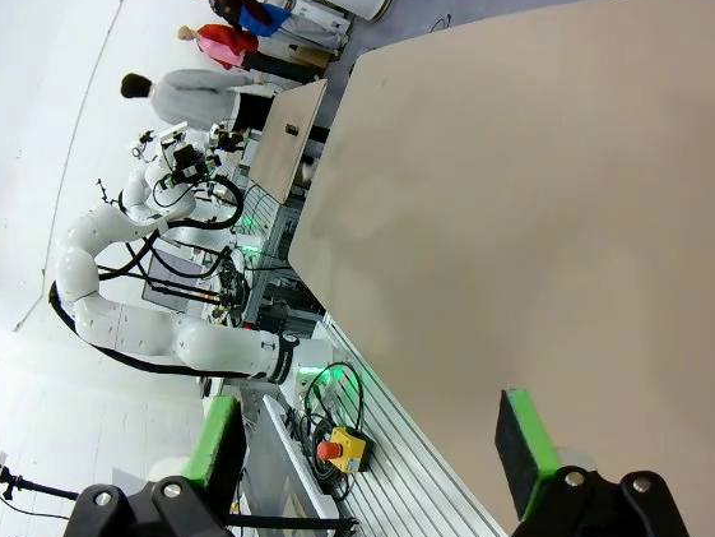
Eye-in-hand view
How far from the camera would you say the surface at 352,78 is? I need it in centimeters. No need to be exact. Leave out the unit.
116

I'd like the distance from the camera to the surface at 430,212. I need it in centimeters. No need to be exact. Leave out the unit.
69

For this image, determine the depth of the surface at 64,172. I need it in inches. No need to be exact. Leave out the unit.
178

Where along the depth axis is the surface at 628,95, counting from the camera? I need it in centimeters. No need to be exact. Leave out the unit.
40

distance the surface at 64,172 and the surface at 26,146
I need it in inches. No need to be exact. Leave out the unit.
23

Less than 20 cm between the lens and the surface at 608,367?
no

